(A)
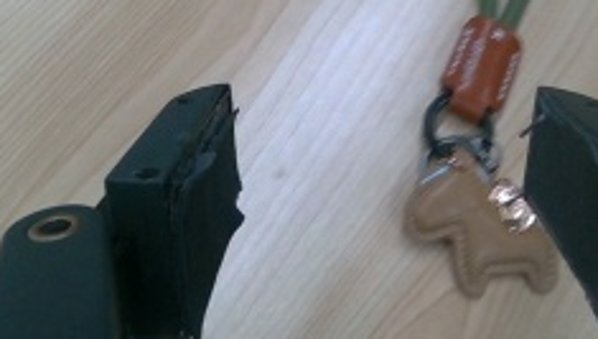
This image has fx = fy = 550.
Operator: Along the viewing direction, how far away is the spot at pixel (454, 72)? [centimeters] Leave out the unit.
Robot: 20.1
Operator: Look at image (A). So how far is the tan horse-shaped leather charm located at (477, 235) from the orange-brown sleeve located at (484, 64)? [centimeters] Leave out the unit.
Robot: 6.4
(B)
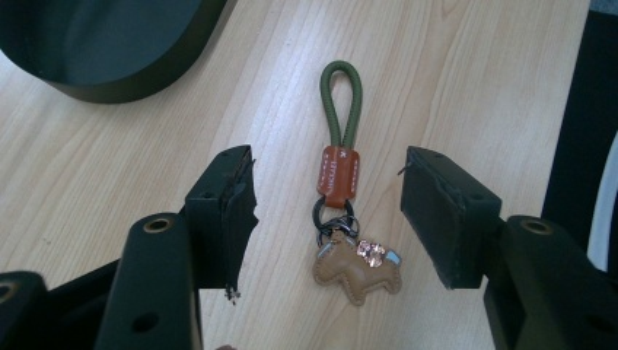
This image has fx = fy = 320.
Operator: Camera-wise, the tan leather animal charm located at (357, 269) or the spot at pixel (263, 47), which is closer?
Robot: tan leather animal charm located at (357, 269)
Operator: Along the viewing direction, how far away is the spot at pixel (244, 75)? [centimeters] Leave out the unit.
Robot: 23.8
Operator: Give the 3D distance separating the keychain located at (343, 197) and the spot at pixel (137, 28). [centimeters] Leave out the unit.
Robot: 20.9
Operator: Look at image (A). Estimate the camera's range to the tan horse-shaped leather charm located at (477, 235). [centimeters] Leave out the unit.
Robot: 18.3
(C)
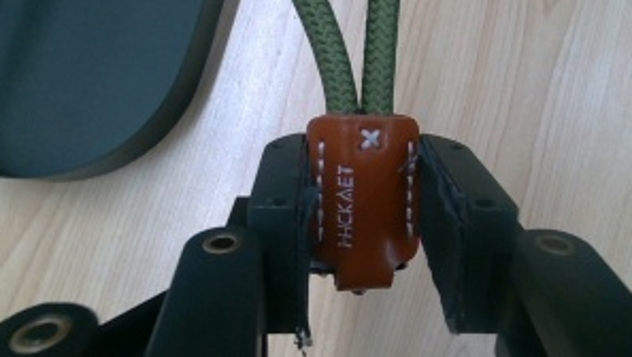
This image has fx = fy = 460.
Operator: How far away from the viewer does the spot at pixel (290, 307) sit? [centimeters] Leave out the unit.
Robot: 8.2
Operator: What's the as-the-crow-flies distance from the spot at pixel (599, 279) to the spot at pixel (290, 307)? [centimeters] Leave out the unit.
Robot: 5.0
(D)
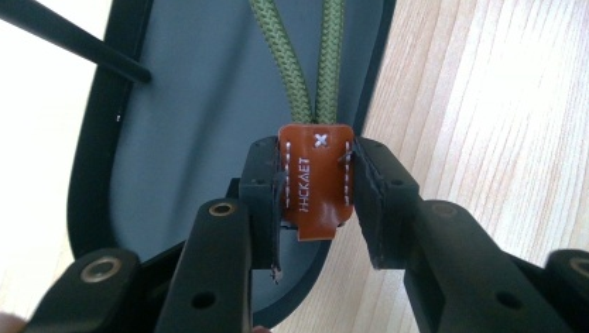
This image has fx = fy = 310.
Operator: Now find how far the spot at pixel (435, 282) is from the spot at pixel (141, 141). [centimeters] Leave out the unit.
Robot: 19.5
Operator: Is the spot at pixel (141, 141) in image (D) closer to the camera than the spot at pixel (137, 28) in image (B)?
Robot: yes
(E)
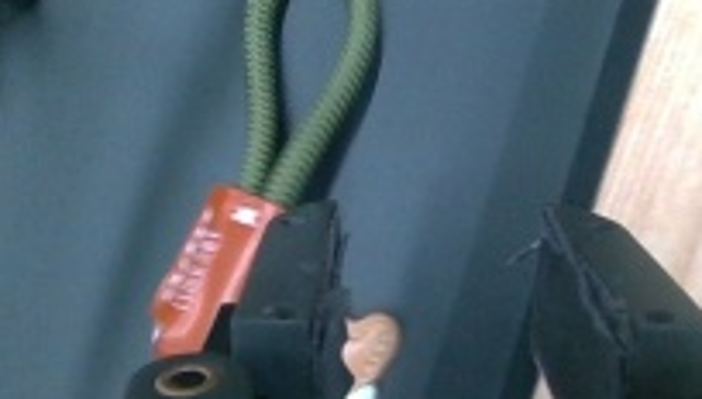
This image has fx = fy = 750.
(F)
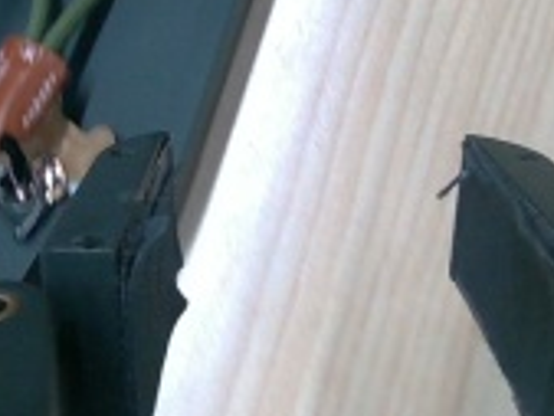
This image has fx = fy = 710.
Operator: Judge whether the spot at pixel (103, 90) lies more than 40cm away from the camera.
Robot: no
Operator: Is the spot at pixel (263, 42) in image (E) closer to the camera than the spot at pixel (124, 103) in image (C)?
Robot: yes
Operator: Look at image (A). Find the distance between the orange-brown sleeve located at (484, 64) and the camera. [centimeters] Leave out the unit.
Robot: 20.0
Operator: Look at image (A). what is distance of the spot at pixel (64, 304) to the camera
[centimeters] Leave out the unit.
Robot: 6.4
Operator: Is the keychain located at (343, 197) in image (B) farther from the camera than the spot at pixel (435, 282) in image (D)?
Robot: yes
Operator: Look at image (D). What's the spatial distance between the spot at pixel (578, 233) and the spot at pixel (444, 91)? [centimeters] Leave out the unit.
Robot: 13.0
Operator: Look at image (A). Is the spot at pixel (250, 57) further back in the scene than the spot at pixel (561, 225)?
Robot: yes
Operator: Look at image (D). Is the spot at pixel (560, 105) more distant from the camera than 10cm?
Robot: yes
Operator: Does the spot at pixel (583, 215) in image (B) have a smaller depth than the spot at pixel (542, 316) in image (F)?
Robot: no
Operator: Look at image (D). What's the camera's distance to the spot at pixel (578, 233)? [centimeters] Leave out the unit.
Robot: 20.0
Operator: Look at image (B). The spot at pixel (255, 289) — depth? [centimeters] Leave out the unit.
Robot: 20.7
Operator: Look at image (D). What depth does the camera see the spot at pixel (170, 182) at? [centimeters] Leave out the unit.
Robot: 20.3
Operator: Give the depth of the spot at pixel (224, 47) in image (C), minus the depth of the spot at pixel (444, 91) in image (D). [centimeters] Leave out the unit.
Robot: 4.3
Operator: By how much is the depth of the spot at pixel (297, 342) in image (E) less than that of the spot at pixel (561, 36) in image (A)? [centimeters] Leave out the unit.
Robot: 13.6
